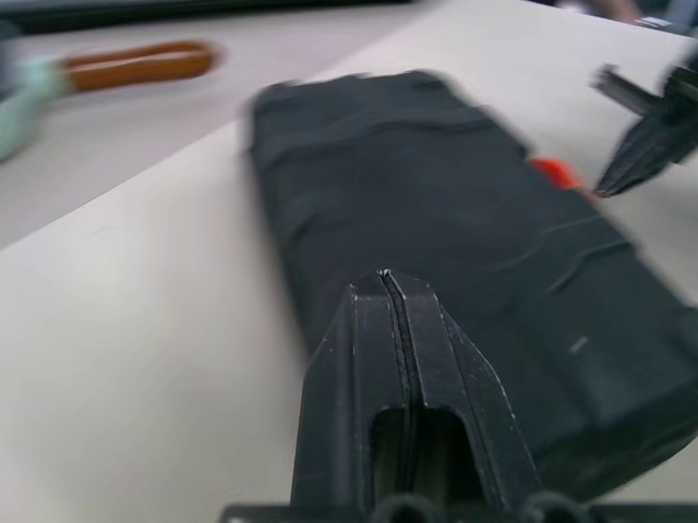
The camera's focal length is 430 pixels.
(1) What depth does the camera see point (650,470) at (centimetres)? Number only.
Solution: 14.8
(2) Where along the depth axis is point (683,348), counting from the camera (centimetres)? Number only.
Solution: 13.8
(3) Tell me how far into the scene point (609,264) sits, measured from the camera. I need it in centimetres. Number only.
Solution: 16.3
(4) How far do you reckon point (164,50) is from point (609,264) (centimetres)? Number only.
Solution: 34.6
